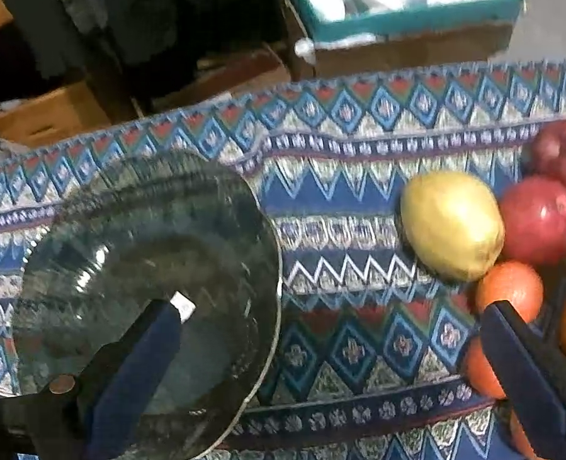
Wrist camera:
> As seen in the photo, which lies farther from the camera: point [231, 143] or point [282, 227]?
point [231, 143]
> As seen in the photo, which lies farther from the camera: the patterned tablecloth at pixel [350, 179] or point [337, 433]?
the patterned tablecloth at pixel [350, 179]
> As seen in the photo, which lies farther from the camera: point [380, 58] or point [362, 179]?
point [380, 58]
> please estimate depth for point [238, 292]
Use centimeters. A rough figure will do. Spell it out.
twenty-eight centimetres
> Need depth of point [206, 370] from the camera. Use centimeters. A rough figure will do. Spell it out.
twenty-six centimetres
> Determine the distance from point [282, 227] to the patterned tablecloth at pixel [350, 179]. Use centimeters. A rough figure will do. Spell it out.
seven centimetres
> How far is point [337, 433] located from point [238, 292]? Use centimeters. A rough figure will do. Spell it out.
twelve centimetres
